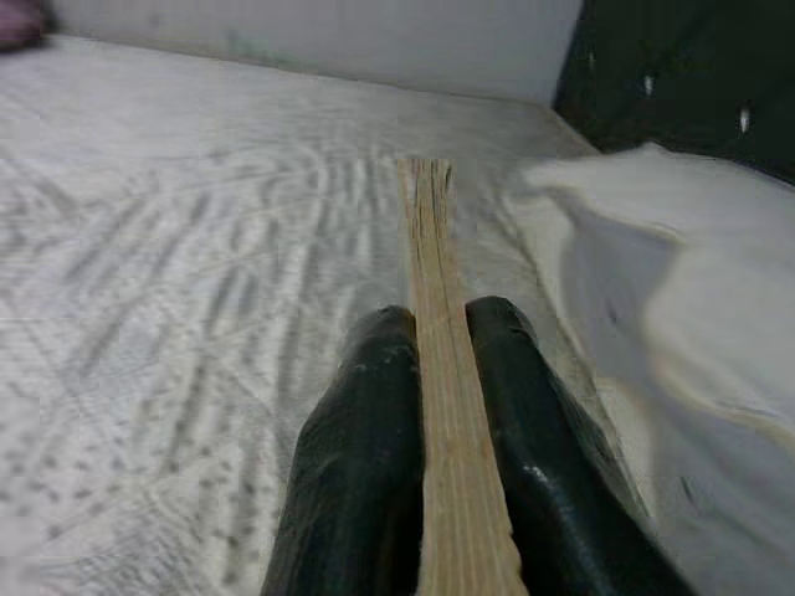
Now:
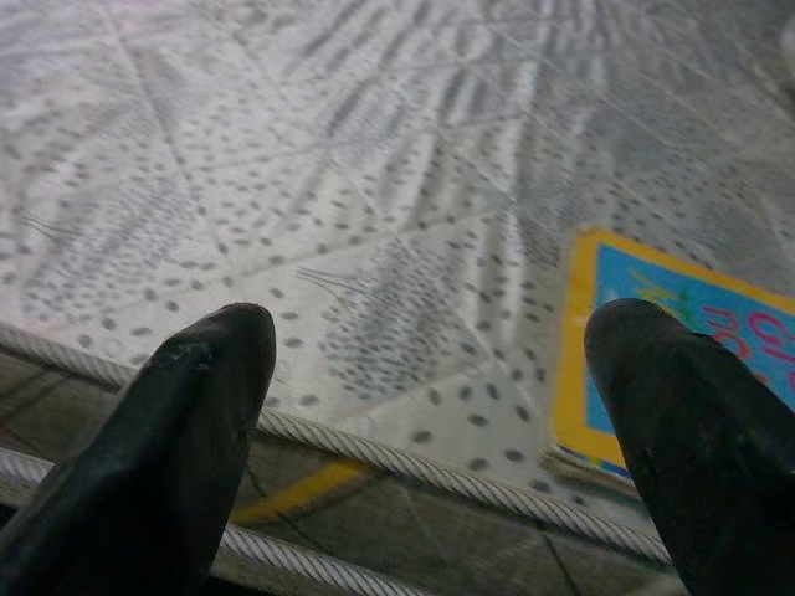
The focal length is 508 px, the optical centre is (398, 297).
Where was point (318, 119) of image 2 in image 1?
[72, 361]
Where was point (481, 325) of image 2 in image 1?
[227, 579]
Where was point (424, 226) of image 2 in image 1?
[176, 469]
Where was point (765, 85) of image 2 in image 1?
[507, 229]
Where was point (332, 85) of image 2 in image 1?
[92, 314]
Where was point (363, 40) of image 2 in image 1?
[134, 252]
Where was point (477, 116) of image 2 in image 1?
[244, 318]
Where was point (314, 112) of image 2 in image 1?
[68, 352]
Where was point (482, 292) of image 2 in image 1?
[231, 535]
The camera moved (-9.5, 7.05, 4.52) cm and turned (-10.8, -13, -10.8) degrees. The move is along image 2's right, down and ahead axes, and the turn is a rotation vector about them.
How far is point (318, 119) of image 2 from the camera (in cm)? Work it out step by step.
In image 1: (72, 361)
Lens distortion: small
With the camera's turn undone = (72, 361) rotated by (10.8, 13, 10.8) degrees = (218, 218)
Parallax in x = 218 - 318 = -100 px
Pixels from centre = 218 - 398 = -180 px
Depth = (focal length * move right - pixels from centre * move ahead) / parallax = (508 * (-9.5) - (-180) * 4.52) / (-100) = (-4826 - (-813.6)) / (-100) = -4012.4 / (-100) = 40.1 cm
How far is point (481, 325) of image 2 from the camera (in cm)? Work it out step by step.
In image 1: (227, 579)
Lens distortion: small
With the camera's turn undone = (227, 579) rotated by (10.8, 13, 10.8) degrees = (321, 432)
Parallax in x = 321 - 481 = -160 px
Pixels from centre = 321 - 398 = -77 px
Depth = (focal length * move right - pixels from centre * move ahead) / parallax = (508 * (-9.5) - (-77) * 4.52) / (-160) = (-4826 - (-348.04)) / (-160) = -4477.96 / (-160) = 28.0 cm
